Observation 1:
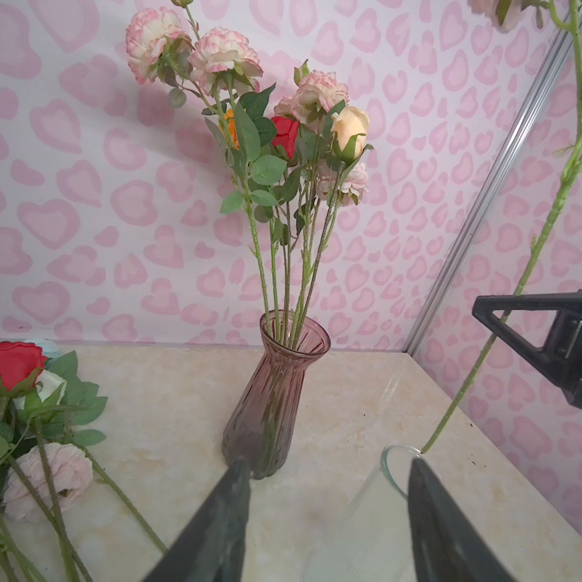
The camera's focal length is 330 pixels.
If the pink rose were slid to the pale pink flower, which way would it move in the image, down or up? down
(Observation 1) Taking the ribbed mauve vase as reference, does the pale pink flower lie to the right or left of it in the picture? left
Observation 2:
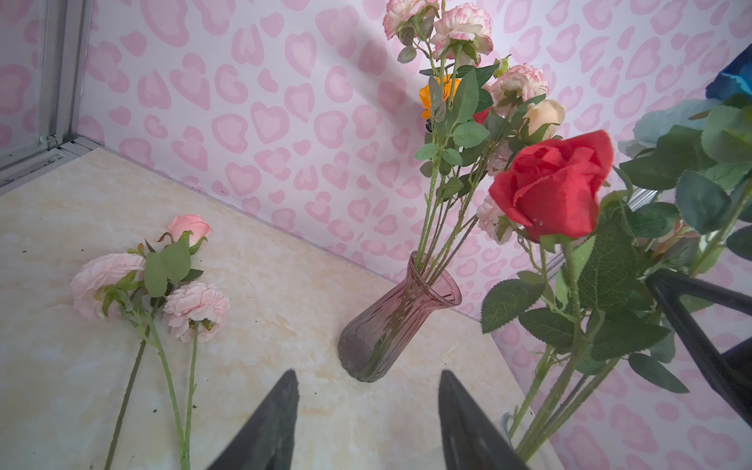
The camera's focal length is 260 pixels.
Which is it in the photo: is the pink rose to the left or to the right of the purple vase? left
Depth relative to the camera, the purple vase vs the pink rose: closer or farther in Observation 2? farther
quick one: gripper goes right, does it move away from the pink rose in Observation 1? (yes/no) yes
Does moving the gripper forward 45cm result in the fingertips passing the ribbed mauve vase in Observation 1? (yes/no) yes
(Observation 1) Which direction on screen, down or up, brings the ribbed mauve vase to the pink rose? up
